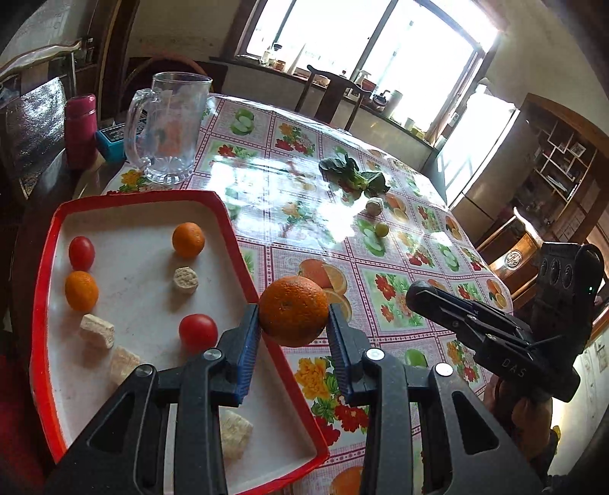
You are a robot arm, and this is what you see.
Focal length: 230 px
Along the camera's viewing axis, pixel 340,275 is 29.7 cm out.
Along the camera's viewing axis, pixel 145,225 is 22.7 cm out.
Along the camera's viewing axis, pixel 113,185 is 24.9 cm out.
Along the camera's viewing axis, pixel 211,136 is 39.2 cm out.
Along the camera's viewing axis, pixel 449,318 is 13.6 cm out.
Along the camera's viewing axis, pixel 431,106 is 145.2 cm out.
